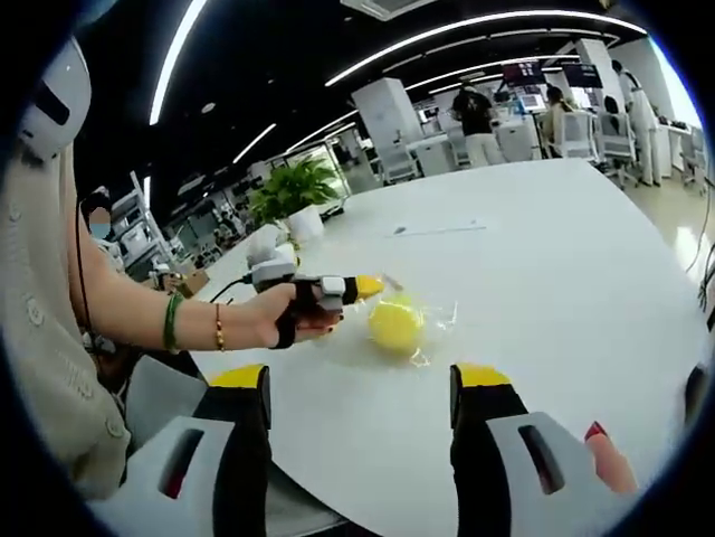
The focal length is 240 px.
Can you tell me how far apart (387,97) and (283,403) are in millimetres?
6076

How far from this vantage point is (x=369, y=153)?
217.67 inches

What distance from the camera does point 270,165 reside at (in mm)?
5497

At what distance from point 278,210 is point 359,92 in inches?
221.83

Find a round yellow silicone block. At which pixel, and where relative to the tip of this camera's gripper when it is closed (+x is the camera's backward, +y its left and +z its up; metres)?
(396, 321), offset (-0.156, -0.034, -0.015)

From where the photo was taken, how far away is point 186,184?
15.039ft

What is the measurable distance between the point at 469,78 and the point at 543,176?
6414 millimetres

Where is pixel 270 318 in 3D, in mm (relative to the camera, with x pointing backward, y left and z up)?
(-271, 109, -66)

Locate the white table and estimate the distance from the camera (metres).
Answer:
[537, 223], 0.399 metres

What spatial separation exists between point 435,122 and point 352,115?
207.4 centimetres

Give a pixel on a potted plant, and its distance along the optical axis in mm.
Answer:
(289, 192), 826 mm

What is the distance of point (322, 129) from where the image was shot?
523.7 cm

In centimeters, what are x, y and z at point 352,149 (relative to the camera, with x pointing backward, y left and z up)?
(-530.4, 16.6, 282.8)

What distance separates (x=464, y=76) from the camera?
4338 millimetres

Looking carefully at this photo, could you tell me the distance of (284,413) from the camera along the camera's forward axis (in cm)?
27.8

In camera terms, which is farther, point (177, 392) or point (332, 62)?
point (332, 62)

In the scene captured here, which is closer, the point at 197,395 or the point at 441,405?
the point at 441,405

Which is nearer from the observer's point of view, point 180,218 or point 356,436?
point 356,436

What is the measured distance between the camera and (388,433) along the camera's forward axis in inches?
8.19

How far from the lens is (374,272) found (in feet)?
1.703
